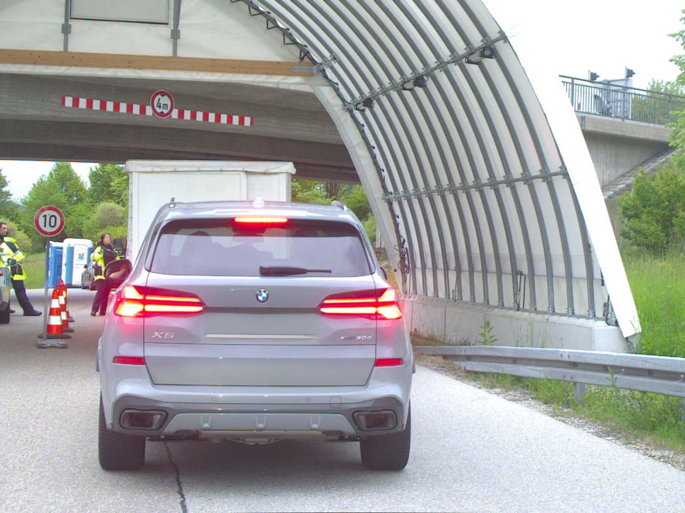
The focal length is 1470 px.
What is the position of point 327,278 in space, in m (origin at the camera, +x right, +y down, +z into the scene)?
(-0.09, 0.13, 8.82)

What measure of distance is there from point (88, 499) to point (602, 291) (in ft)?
34.4

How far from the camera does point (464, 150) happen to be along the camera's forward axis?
2187 centimetres

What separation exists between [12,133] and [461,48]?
25.1 m

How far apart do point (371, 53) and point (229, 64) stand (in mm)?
3467

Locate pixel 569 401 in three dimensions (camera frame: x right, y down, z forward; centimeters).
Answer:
(214, 136, 1387)

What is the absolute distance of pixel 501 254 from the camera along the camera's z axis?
2179 cm

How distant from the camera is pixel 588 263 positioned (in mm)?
18382

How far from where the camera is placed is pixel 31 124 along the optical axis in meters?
42.4

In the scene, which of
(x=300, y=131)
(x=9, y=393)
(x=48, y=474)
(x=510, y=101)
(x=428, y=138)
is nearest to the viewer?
(x=48, y=474)

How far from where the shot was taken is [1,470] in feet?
31.4

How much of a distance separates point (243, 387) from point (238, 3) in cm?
1852

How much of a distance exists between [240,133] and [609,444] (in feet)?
120

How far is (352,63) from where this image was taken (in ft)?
82.2

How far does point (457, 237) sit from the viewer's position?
23.9 metres

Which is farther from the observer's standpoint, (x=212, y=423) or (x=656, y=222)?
(x=656, y=222)

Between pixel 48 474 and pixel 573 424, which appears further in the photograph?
pixel 573 424

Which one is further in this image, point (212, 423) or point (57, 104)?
point (57, 104)

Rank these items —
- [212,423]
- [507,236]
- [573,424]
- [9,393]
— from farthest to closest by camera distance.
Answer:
[507,236], [9,393], [573,424], [212,423]

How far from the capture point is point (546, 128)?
59.9ft

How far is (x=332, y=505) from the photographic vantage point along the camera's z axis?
837cm

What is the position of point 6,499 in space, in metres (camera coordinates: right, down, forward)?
(-1.93, 1.39, 8.44)

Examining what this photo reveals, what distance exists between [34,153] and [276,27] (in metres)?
23.4
